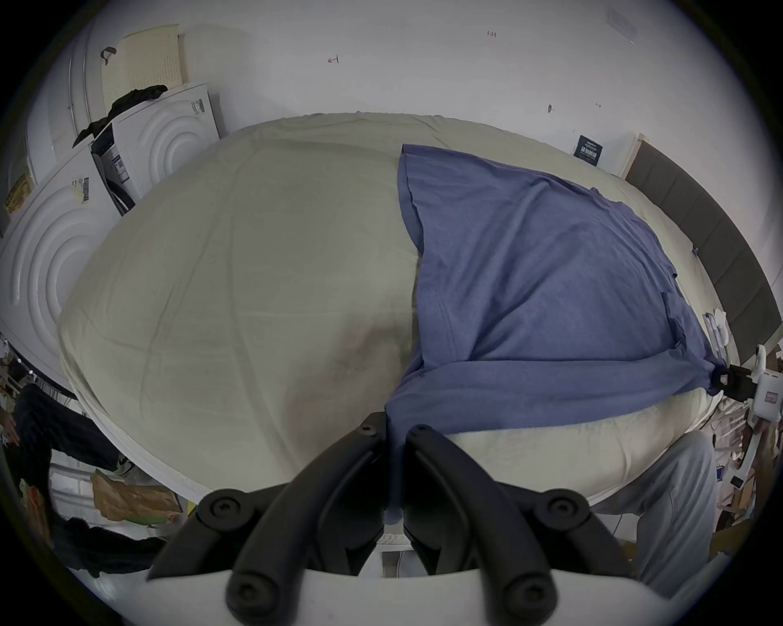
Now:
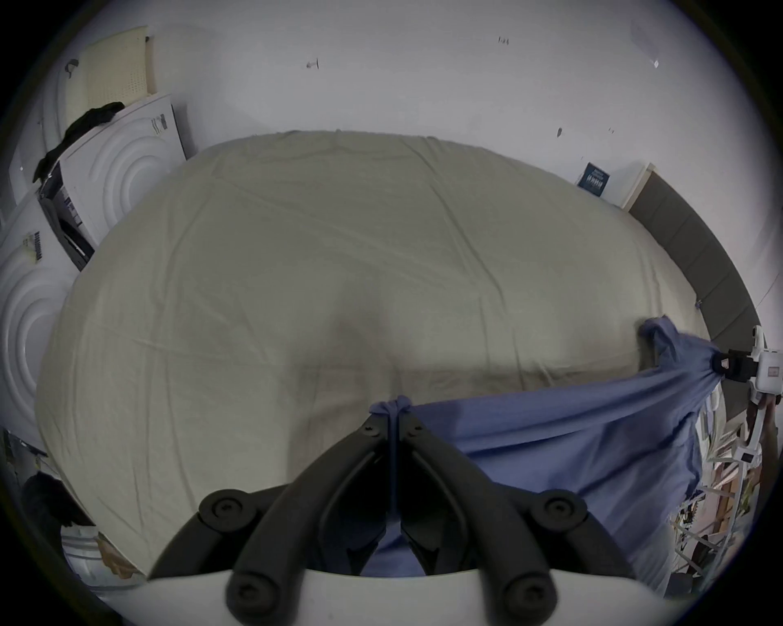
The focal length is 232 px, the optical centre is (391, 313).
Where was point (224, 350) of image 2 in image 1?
[288, 196]
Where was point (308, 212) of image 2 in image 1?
[345, 144]
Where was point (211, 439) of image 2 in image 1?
[267, 237]
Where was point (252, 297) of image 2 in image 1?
[309, 175]
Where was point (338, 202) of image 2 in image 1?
[367, 140]
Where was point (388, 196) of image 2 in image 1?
[403, 138]
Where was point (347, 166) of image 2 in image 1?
[370, 126]
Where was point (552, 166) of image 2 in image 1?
[547, 139]
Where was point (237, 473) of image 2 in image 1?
[285, 251]
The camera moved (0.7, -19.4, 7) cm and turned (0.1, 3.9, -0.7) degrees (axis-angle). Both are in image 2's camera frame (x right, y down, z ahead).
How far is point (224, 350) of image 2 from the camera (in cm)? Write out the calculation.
In image 1: (288, 196)
Lens distortion: too large to triangulate
Depth: about 18.6 cm
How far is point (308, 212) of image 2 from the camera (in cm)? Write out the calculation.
In image 1: (345, 144)
Lens distortion: too large to triangulate
Depth: about 30.5 cm
